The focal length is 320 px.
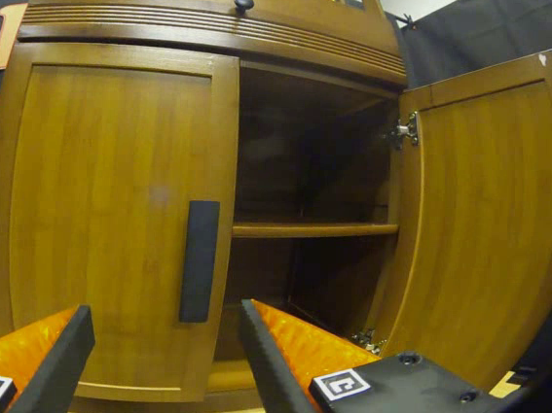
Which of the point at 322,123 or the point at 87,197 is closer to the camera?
the point at 87,197

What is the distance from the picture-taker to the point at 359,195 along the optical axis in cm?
51.2

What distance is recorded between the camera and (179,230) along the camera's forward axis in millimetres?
294

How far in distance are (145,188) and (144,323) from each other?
164 mm

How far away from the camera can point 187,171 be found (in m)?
0.29

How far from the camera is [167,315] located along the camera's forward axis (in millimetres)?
297

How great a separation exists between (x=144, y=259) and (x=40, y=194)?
12.7 cm

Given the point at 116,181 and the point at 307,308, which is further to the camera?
the point at 307,308

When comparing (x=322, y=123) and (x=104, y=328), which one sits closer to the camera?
(x=104, y=328)

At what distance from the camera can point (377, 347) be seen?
408mm

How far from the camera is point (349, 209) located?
21.29 inches

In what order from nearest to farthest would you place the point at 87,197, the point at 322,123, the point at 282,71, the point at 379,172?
the point at 87,197 → the point at 282,71 → the point at 379,172 → the point at 322,123

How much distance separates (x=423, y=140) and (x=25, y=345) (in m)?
0.45

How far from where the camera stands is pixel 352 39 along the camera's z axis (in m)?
0.38

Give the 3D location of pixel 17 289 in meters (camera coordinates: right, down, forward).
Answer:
(-0.246, 0.109, 0.225)

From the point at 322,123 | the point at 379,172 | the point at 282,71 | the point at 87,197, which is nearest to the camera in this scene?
the point at 87,197

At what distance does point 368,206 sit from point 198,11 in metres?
0.40

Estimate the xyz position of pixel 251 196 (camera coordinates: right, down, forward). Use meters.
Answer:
(-0.053, -0.024, 0.682)

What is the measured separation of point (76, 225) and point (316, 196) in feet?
1.61

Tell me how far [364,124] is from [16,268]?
21.13 inches

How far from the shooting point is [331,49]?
362mm

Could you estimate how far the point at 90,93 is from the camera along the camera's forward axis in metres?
0.24

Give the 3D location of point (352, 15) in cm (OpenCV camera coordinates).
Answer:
(14.6, -30.5, 37.8)
